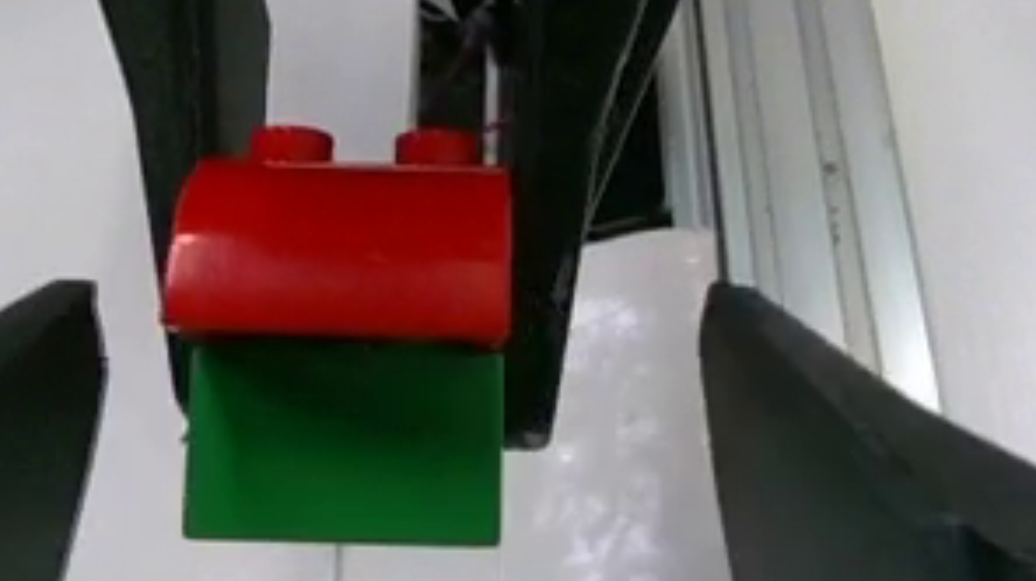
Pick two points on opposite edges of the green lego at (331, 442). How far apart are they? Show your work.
Actual size ~ 3.1 cm
Opposite edges: (187, 442), (502, 442)
Apparent size = 502 - 187 = 315 px
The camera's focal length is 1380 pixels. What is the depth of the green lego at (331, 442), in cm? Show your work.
Distance from the camera = focal length * actual size / apparent size = 1380 * 3.1 / 315 = 13.6 cm
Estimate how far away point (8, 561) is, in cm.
11.8
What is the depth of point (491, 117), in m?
0.584
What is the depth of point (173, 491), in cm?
54.7
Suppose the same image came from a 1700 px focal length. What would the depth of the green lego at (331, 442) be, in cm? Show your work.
Distance from the camera = focal length * actual size / apparent size = 1700 * 3.1 / 315 = 16.7 cm
